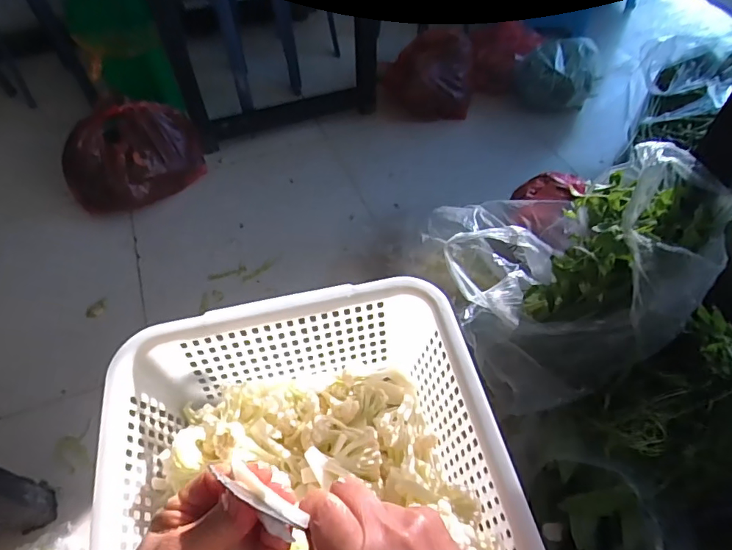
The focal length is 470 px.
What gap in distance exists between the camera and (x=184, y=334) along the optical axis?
42.3 cm

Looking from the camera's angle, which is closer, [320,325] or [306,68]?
[320,325]

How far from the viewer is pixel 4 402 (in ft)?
3.169

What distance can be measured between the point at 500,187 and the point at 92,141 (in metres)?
1.058

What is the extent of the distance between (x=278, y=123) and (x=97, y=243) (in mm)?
627

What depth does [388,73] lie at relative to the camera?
143.4cm

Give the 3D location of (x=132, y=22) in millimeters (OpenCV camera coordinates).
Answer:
(-614, -665, 1241)

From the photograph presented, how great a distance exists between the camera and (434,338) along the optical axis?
0.432 meters

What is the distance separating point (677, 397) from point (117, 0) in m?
1.502

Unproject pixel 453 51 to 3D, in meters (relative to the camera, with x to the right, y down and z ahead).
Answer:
(0.263, -0.667, 1.409)

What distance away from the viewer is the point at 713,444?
0.607m

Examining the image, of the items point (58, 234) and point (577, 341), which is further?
point (58, 234)

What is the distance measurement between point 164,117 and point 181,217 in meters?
0.265

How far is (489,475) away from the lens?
0.358 metres

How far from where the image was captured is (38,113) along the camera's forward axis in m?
1.646

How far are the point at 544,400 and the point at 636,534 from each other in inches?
7.89

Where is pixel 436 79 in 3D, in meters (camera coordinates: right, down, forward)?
(0.213, -0.587, 1.414)

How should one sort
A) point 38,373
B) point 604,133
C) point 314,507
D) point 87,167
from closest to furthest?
point 314,507 → point 38,373 → point 87,167 → point 604,133

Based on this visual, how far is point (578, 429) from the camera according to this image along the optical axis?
0.671 m

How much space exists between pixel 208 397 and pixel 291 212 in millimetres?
834

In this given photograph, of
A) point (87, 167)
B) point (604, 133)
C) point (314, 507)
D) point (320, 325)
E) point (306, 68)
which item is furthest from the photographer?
point (306, 68)

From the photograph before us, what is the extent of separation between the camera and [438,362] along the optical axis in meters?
0.428

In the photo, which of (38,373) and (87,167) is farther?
(87,167)
